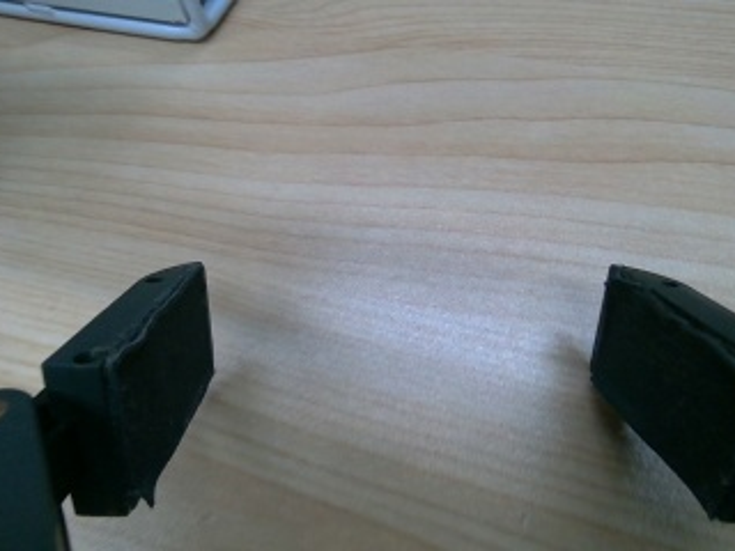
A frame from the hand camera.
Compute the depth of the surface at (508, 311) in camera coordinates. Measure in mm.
About 110 mm

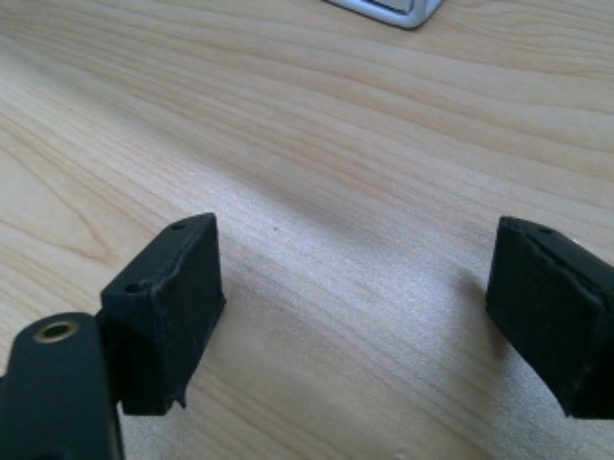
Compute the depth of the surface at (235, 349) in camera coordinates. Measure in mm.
About 100 mm

